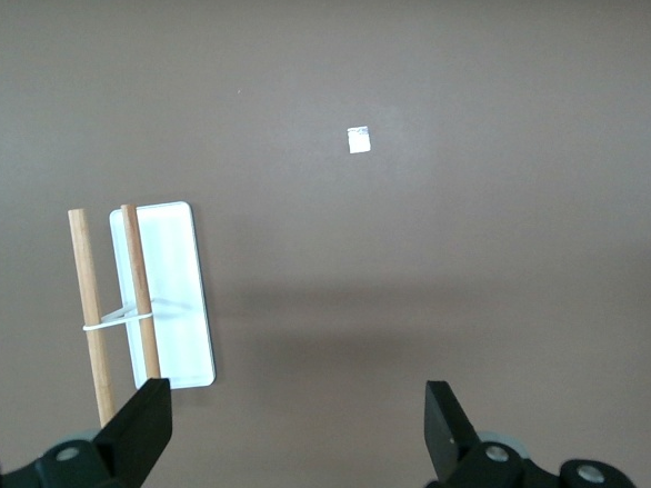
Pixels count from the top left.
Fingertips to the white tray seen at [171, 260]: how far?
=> 42.5 centimetres.
